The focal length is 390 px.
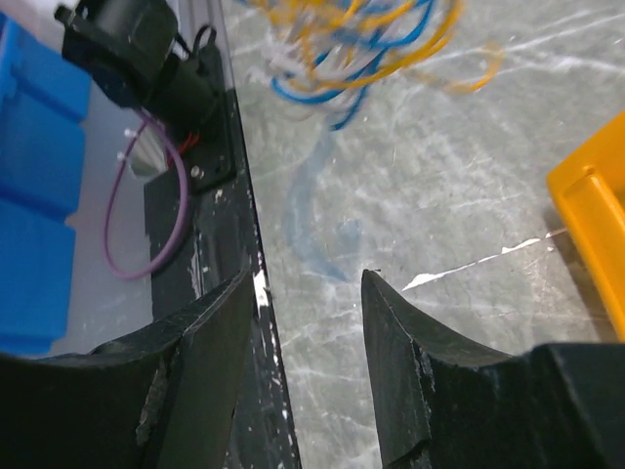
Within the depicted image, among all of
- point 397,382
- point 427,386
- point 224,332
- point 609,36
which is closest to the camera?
point 427,386

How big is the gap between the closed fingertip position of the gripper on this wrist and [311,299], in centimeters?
14.4

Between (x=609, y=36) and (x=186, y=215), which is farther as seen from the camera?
(x=186, y=215)

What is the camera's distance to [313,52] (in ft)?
1.253

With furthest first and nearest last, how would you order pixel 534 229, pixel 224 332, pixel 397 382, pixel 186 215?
1. pixel 186 215
2. pixel 534 229
3. pixel 224 332
4. pixel 397 382

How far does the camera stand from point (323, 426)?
0.252 meters

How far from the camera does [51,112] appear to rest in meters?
0.470

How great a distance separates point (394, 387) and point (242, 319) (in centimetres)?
6.3

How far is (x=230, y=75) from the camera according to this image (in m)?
0.428

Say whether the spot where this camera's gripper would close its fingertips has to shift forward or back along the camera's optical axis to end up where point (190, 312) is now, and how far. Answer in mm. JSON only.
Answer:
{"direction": "back", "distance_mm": 48}

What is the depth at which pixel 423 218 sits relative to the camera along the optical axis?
27.4 cm

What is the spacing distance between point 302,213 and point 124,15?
0.204 meters

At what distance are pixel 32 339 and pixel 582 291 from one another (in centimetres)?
45.6

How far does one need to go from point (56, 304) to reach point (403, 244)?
1.172 feet

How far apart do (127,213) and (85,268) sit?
74mm

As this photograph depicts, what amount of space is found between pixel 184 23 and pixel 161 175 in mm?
235

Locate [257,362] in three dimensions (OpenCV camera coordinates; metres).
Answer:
(-0.047, 0.098, 0.289)

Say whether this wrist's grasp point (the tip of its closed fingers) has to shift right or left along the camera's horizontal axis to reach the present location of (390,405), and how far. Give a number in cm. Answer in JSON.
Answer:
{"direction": "right", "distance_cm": 2.1}

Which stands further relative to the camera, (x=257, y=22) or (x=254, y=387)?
(x=257, y=22)

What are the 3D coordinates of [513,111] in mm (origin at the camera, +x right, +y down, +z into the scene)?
(139, -86, 273)

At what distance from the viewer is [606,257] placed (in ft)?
0.613

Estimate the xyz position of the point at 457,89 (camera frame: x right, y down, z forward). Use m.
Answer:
(0.108, -0.112, 0.299)

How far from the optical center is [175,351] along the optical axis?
0.243 feet

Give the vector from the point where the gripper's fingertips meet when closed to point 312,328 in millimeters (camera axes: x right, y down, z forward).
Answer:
(0, 52, 131)

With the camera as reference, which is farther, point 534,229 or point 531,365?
point 534,229

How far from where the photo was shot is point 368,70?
1.128ft

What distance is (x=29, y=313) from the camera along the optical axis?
0.364m
